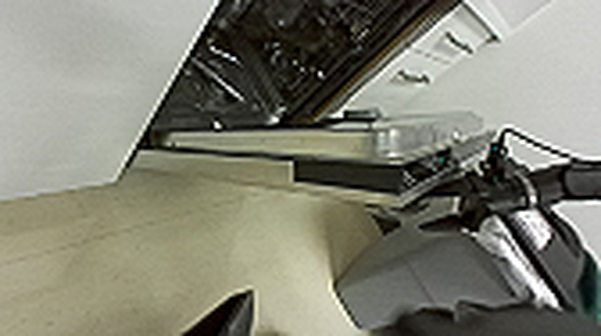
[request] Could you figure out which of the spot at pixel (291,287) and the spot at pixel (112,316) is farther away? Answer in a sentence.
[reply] In this photo, of the spot at pixel (291,287) and the spot at pixel (112,316), the more distant one is the spot at pixel (291,287).
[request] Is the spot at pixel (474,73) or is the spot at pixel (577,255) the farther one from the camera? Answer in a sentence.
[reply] Checking the spot at pixel (474,73) against the spot at pixel (577,255), the farther from the camera turns out to be the spot at pixel (474,73).
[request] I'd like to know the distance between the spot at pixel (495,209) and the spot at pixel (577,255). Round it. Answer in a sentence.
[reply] Between the spot at pixel (495,209) and the spot at pixel (577,255), the distance is 19 in.
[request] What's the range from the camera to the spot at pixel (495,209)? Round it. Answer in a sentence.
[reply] The distance between the lens and the spot at pixel (495,209) is 21 in.
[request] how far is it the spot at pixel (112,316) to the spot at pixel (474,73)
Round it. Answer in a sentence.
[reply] As the crow flies, the spot at pixel (112,316) to the spot at pixel (474,73) is 55 in.
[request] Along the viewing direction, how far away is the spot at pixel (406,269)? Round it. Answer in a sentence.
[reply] Seen from the camera, the spot at pixel (406,269) lies at a depth of 41 in.
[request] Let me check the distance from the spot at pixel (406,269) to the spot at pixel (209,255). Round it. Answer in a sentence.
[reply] The real-world distance between the spot at pixel (406,269) and the spot at pixel (209,255) is approximately 24 in.
